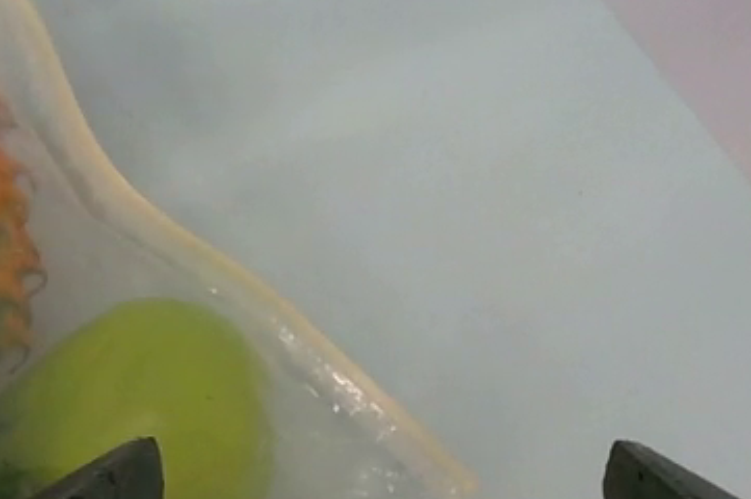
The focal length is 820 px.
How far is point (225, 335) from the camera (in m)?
0.241
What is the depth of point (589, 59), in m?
0.411
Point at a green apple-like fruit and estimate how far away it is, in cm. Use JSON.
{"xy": [159, 369], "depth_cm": 22.2}
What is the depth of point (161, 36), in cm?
32.8
